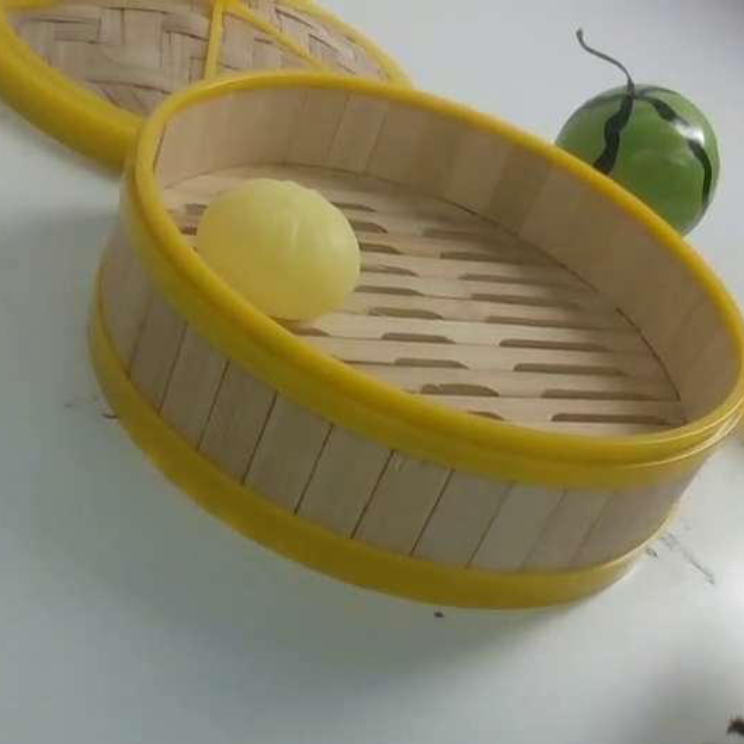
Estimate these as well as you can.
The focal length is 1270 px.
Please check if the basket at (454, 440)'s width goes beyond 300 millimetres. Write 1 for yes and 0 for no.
0
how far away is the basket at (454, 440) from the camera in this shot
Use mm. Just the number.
346
